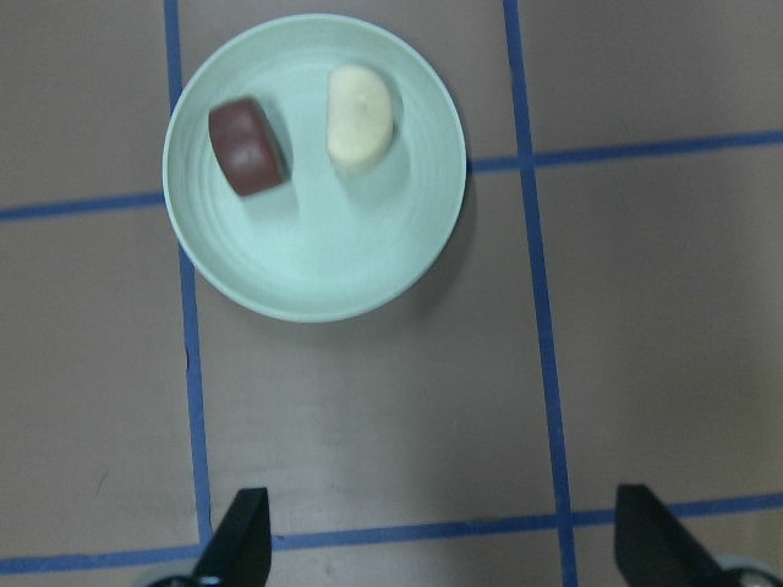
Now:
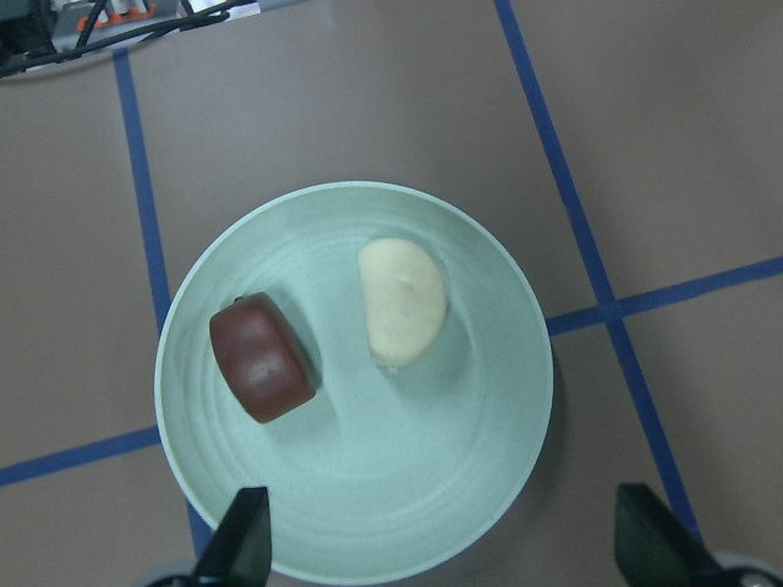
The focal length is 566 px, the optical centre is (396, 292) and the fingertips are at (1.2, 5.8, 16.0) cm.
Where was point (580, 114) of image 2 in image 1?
out of view
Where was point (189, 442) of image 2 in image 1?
[185, 203]
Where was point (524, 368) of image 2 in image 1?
[445, 190]
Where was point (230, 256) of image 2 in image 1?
[232, 64]
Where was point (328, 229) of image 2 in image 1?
[313, 54]
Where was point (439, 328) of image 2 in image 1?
[384, 145]
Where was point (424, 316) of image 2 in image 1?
[371, 131]
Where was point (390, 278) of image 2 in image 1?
[350, 96]
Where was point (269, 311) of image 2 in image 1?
[256, 111]
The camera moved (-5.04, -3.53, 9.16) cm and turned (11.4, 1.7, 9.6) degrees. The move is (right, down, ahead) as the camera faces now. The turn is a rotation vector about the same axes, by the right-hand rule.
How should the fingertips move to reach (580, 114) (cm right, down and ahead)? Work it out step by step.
In image 1: out of view, so can't triangulate
Depth by eye ≈ 33.9 cm
Right of the camera = (x − centre x) × depth ÷ focal length = (580 − 396) × 33.9 ÷ 566 = 11.0 cm
Down from the camera = (y − centre y) × depth ÷ focal length = (114 − 292) × 33.9 ÷ 566 = -10.7 cm
Offset = (right, down, depth) − fingertips = (11.0, -10.7, 33.9) − (1.2, 5.8, 16.0) = (9.8, -16.5, 17.9) cm
Between the fingers? no
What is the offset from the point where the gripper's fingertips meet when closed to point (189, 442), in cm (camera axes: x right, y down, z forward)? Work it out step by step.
In image 1: (185, 203)
Lens distortion: small
Without the rotation = (185, 203) rotated by (-11.4, -1.7, -9.6) degrees = (164, 353)
Parallax in y = 353 − 442 = -89 px
Pixels from centre = 353 − 292 = 61 px
Depth = (focal length × move down − pixels from centre × move ahead) ÷ parallax = (566 × (-3.53) − 61 × 9.16) ÷ (-89) = (-1997.98 − 558.76) ÷ (-89) = -2556.74 ÷ (-89) = 28.7 cm
Right of the camera = (x − centre x) × depth ÷ focal length = (189 − 396) × 28.7 ÷ 566 = -10.5 cm
Down from the camera = (y − centre y) × depth ÷ focal length = (442 − 292) × 28.7 ÷ 566 = 7.6 cm
Offset = (right, down, depth) − fingertips = (-10.5, 7.6, 28.7) − (1.2, 5.8, 16.0) = (-11.7, 1.8, 12.7) cm
Between the fingers? no
